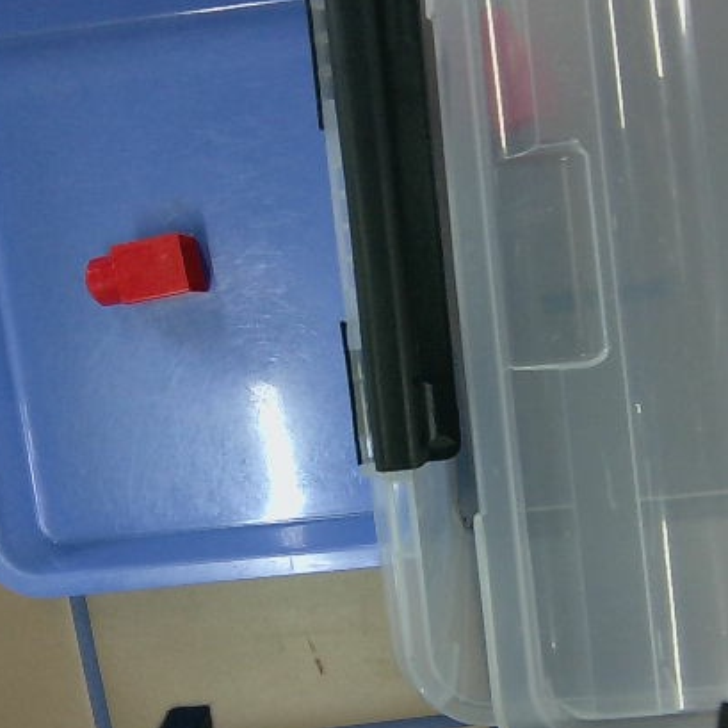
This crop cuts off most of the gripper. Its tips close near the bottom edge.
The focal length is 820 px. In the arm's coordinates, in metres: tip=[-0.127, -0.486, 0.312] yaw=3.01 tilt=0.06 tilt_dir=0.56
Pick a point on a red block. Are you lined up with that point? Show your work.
Red block: pixel (162, 266)
Spot straight below the gripper: (456, 504)
Error right in the picture: about -0.151 m
Error up in the picture: about 0.099 m
Picture right, in the arm's axes = (cos(yaw), sin(yaw)) = (cos(3.01), sin(3.01)) = (-0.991, 0.131)
Picture up, in the arm's axes = (-sin(yaw), cos(yaw)) = (-0.131, -0.991)
Move = error right * picture right + error up * picture up = -0.151 * (-0.991, 0.131) + 0.099 * (-0.131, -0.991) = (0.137, -0.118) m
New position = tip + move = (-0.127, -0.486) + (0.137, -0.118) = (0.010, -0.604) m
Length of the move = sqrt(0.137^2 + (-0.118)^2) = 0.181 m
Lined up (within 0.02 m)? 0.181 >= 0.02, so no
